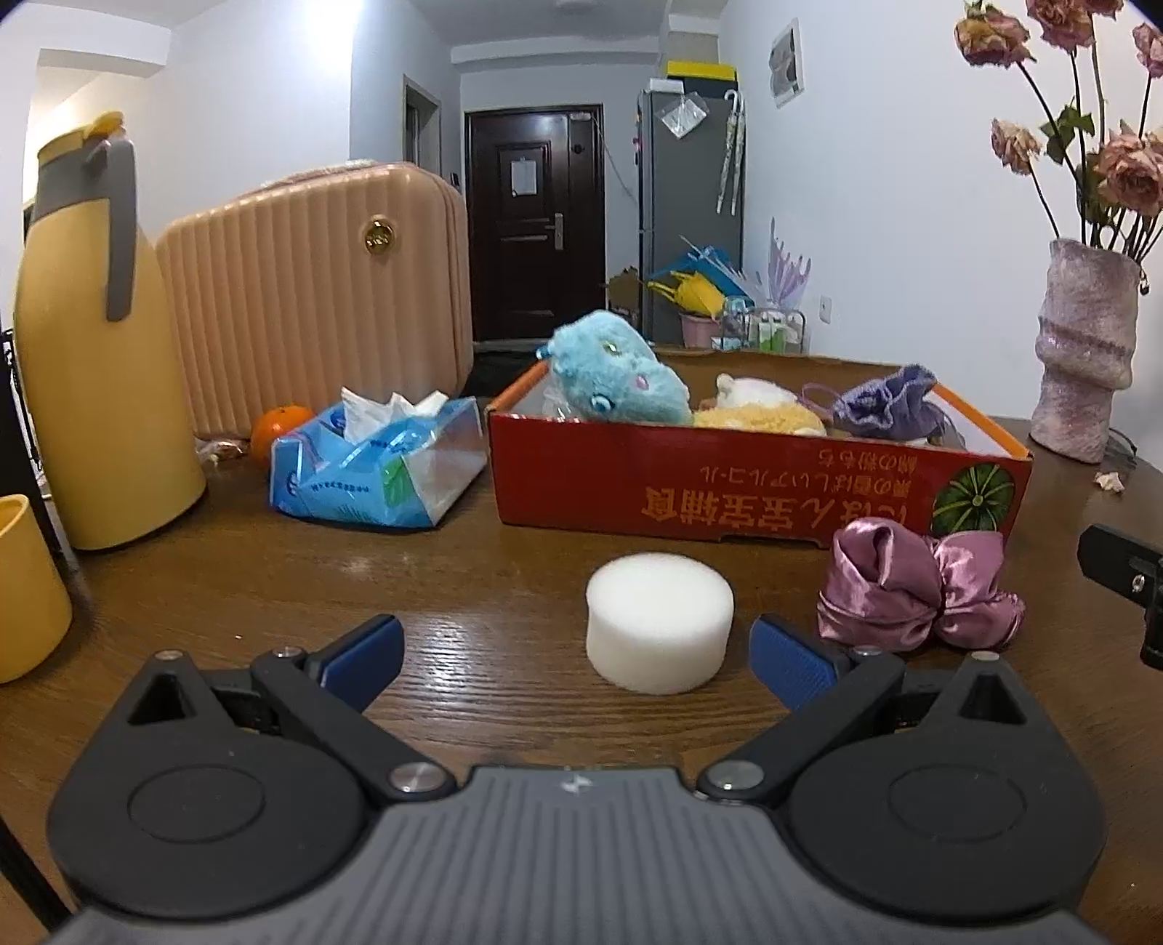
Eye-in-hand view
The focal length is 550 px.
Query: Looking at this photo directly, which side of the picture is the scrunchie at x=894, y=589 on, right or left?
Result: Right.
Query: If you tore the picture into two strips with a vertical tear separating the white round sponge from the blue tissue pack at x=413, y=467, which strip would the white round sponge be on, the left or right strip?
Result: Right.
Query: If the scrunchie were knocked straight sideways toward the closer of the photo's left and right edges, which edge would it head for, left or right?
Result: Right.
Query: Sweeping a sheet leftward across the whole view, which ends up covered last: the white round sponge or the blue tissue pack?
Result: The blue tissue pack.
